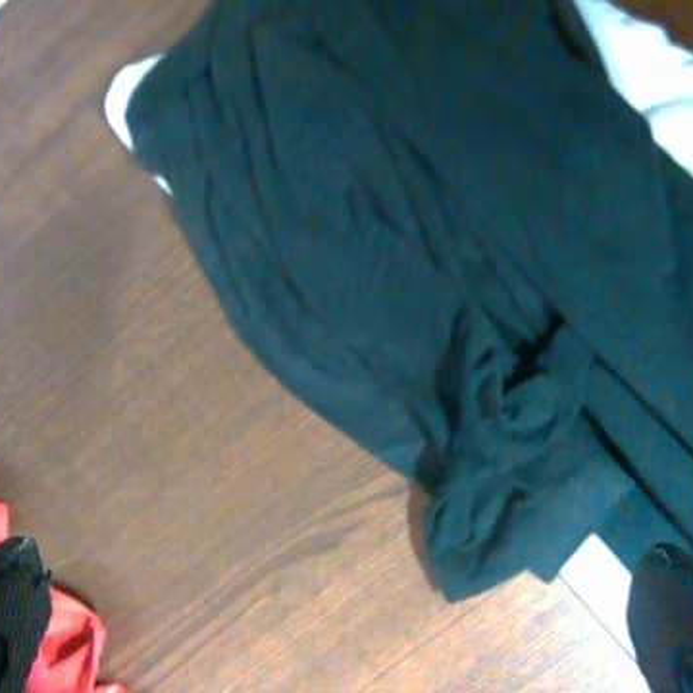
The distance from the gripper fingertips to the dark garment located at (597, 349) is what, in centimeters? Reply in plain English.
About 28.2 centimeters.
